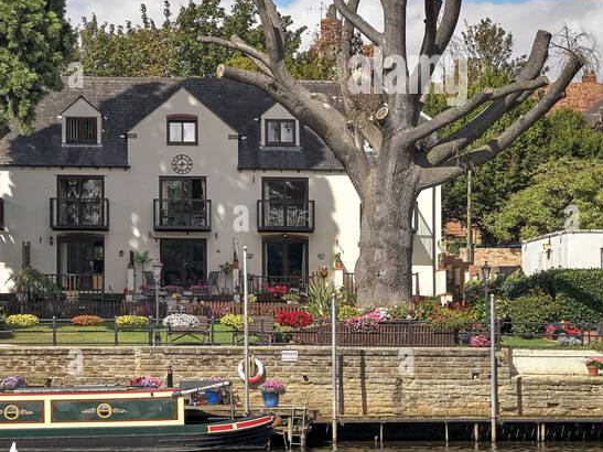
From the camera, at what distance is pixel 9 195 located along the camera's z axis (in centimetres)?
6698

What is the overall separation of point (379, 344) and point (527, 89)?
10349mm

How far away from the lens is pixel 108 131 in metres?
69.0

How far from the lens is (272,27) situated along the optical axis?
5312 cm

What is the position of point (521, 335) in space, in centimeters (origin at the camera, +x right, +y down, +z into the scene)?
(711, 354, 5027)

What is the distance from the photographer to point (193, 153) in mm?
68352

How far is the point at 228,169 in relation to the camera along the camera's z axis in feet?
224

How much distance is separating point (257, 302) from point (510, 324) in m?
9.79

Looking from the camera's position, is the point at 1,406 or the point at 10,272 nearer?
the point at 1,406

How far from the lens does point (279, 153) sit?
69.1 metres

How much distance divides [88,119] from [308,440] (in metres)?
27.9

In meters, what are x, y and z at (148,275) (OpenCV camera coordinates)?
(-6.37, 2.03, 65.97)

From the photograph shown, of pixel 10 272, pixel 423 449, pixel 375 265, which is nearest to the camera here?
pixel 423 449

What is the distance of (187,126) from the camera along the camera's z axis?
6861 cm

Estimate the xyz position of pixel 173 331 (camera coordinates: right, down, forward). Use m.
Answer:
(-4.09, 3.37, 50.93)

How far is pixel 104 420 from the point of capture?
43509 millimetres

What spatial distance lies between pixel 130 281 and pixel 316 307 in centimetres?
1664

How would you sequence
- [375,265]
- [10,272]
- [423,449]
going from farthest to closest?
[10,272]
[375,265]
[423,449]

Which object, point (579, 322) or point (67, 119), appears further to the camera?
point (67, 119)

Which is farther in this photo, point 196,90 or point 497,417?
point 196,90

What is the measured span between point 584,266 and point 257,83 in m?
16.1

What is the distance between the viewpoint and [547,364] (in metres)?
47.0

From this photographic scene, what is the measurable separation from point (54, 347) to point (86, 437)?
203 inches
